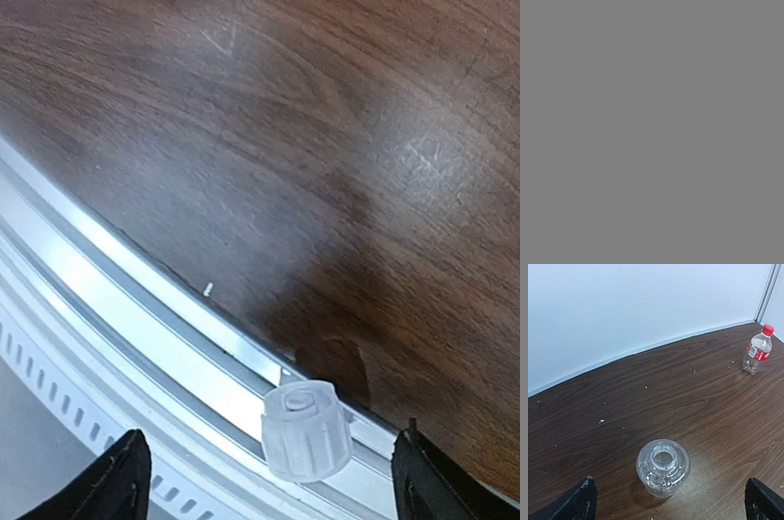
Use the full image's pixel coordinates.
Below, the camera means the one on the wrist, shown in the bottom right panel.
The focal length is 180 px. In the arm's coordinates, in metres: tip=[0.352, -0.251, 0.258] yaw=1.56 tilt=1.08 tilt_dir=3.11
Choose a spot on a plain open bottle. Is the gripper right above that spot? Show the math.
Plain open bottle: pixel (663, 468)
Where the gripper would land: (665, 507)
Gap right in the picture ≈ -0.005 m
Gap up in the picture ≈ 0.036 m
Picture right, in the arm's axes = (cos(yaw), sin(yaw)) = (cos(1.56), sin(1.56)) = (0.011, 1.000)
Picture up, in the arm's axes = (-sin(yaw), cos(yaw)) = (-1.000, 0.011)
Move = gap right × picture right + gap up × picture up = -0.005 × (0.011, 1.000) + 0.036 × (-1.000, 0.011) = (-0.036, -0.005) m
New position = tip + move = (0.352, -0.251) + (-0.036, -0.005) = (0.316, -0.256) m
Length of the move = √((-0.036)² + (-0.005)²) = 0.036 m
Lined up (within 0.02 m)? 0.036 ≥ 0.02, so no
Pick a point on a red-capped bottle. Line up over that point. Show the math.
Red-capped bottle: pixel (757, 352)
Where the gripper would land: (665, 507)
Gap right in the picture ≈ 0.235 m
Gap up in the picture ≈ 0.344 m
Picture right, in the arm's axes = (cos(yaw), sin(yaw)) = (cos(1.56), sin(1.56)) = (0.011, 1.000)
Picture up, in the arm's axes = (-sin(yaw), cos(yaw)) = (-1.000, 0.011)
Move = gap right × picture right + gap up × picture up = 0.235 × (0.011, 1.000) + 0.344 × (-1.000, 0.011) = (-0.341, 0.239) m
New position = tip + move = (0.352, -0.251) + (-0.341, 0.239) = (0.011, -0.012) m
Length of the move = √((-0.341)² + 0.239²) = 0.416 m
Lined up already (within 0.02 m)? 0.416 ≥ 0.02, so no
